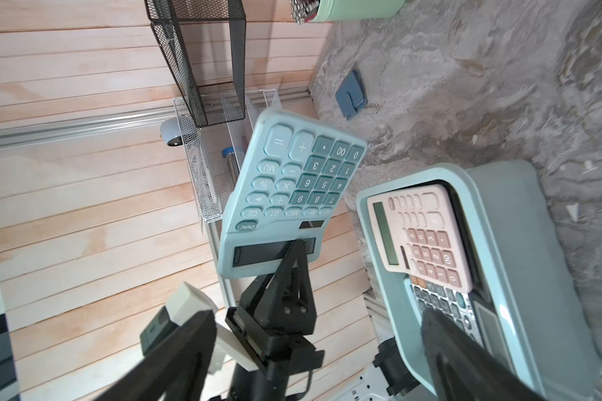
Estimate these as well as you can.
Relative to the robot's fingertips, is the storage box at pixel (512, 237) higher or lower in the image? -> higher
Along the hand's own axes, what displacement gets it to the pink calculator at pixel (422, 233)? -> right: 12.8 cm, down: 9.0 cm and forward: 18.0 cm
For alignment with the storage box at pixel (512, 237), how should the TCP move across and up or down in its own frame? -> right: 19.0 cm and down: 5.5 cm
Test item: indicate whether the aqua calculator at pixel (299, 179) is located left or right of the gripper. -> left
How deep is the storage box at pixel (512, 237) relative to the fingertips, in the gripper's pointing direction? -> 12.6 cm
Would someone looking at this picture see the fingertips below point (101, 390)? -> no
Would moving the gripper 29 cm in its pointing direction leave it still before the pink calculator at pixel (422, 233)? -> no
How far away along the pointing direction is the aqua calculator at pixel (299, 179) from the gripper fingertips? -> 11.4 cm
